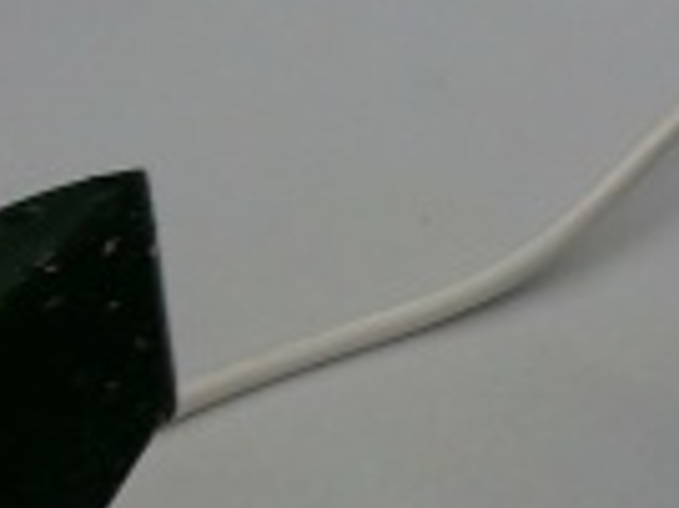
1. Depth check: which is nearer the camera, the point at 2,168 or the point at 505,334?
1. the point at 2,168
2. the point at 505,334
2
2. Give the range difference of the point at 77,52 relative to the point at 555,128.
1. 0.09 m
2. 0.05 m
1
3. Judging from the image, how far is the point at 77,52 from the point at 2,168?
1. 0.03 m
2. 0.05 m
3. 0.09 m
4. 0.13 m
2
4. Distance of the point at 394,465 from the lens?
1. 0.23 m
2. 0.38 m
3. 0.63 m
1
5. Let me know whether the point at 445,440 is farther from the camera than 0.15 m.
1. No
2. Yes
2
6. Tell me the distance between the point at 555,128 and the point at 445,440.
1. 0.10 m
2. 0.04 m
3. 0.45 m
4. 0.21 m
1
